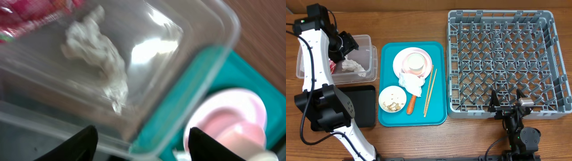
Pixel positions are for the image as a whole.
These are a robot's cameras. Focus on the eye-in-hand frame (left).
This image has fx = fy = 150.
Prompt: In gripper coordinates, how is the crumpled wad at x=100, y=60 offset from the fingertips? Roughly is fine. Write numbers in words.
Response: left two inches; up zero inches; forward five inches

